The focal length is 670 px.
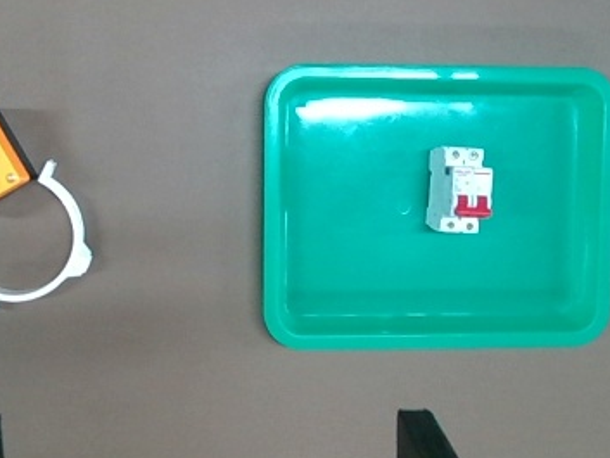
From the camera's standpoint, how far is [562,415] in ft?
2.31

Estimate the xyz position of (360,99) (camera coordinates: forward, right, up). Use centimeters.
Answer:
(64.0, 5.2, 12.4)

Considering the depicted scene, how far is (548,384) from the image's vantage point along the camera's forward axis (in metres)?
0.70

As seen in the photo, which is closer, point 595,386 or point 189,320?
point 189,320

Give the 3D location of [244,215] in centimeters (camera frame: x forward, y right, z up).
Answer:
(63.8, -5.8, 1.4)

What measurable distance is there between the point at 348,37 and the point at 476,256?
0.25m

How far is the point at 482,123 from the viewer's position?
2.160ft

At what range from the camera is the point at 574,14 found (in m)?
0.66

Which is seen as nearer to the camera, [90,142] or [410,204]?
[90,142]

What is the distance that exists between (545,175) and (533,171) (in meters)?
0.01

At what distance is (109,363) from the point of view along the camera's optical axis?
0.64m

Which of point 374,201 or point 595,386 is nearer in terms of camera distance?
point 374,201

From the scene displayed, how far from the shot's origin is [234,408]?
2.165 ft

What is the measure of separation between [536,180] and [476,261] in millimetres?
99

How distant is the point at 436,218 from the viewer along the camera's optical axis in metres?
0.63

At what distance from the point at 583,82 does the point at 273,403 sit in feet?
1.38

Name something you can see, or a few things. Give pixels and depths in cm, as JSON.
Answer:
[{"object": "green tray", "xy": [362, 256], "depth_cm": 65.9}]

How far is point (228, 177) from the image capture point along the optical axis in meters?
0.63
